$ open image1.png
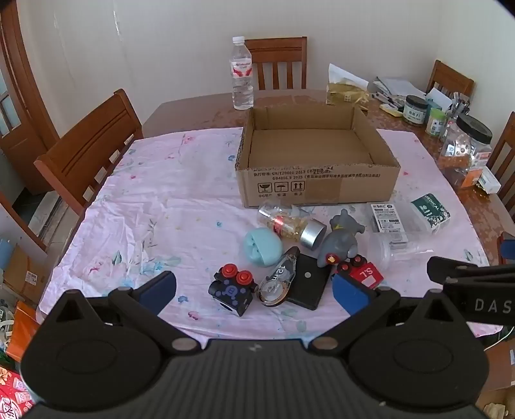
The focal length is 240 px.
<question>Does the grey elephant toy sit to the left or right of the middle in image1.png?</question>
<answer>right</answer>
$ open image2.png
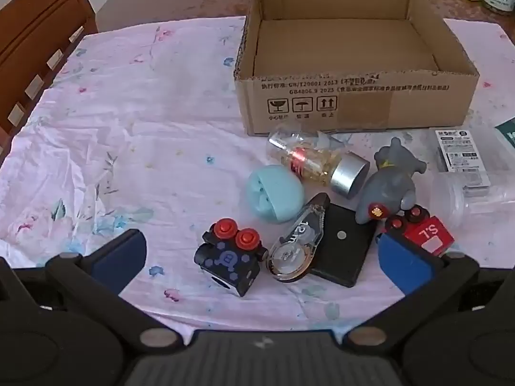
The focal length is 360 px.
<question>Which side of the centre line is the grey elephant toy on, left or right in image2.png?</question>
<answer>right</answer>
